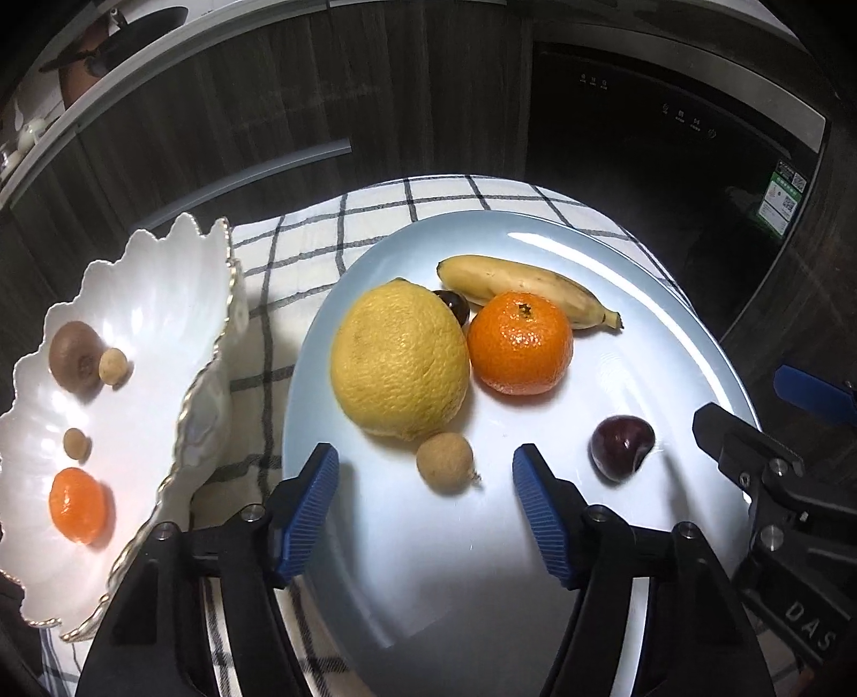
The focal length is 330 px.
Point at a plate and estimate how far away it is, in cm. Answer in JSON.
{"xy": [435, 594], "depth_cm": 10.5}
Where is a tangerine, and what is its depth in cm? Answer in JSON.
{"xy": [519, 337], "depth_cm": 12.8}
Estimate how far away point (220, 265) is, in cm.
15.7
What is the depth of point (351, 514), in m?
0.120
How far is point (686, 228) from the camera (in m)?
0.338
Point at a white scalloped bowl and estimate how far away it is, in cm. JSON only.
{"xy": [171, 303], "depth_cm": 19.7}
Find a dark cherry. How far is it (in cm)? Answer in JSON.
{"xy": [620, 441], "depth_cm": 11.1}
